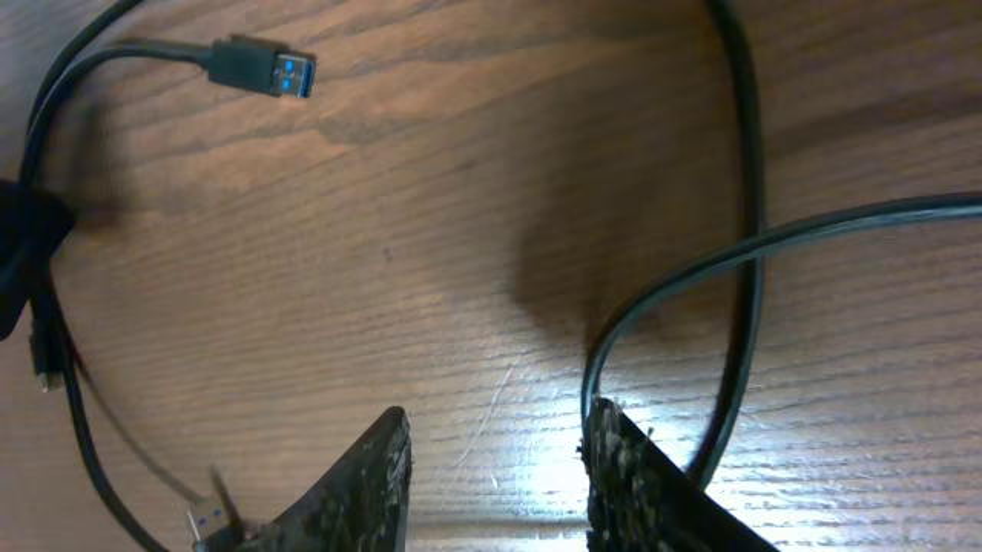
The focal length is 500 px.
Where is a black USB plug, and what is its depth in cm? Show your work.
Location: (257, 66)
Endpoints: (257, 90), (266, 42)
Size in the image = √((266 − 257)² + (90 − 42)²) = 49 px
Actual size ≈ 1.6 cm
Depth = focal length × actual size / size in the image = 500 × 1.6 / 49 = 16.3 cm
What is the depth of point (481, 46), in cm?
14.6
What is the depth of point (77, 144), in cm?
20.9
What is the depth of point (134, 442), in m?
0.205
